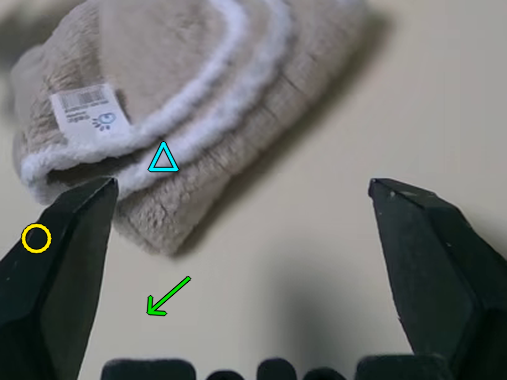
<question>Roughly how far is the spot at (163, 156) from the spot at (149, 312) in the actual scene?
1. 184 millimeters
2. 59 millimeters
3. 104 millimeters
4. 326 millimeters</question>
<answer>2</answer>
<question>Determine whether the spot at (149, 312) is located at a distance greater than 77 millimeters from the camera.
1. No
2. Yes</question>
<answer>2</answer>
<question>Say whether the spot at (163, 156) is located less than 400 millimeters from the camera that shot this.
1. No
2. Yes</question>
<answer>2</answer>
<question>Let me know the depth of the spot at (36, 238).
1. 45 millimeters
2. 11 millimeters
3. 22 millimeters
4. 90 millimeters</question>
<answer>4</answer>
